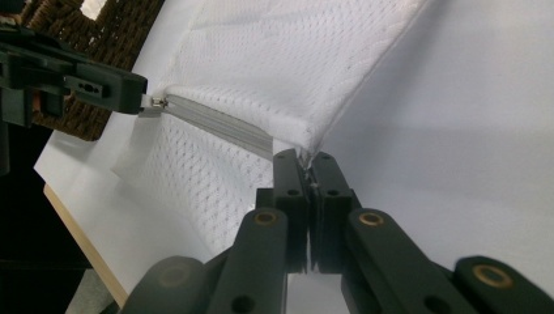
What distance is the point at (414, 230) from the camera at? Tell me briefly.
Close to 122 mm.
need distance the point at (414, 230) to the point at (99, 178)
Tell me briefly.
It comes to 357 mm.
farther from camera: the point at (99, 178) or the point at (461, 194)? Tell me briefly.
The point at (99, 178) lies farther out.
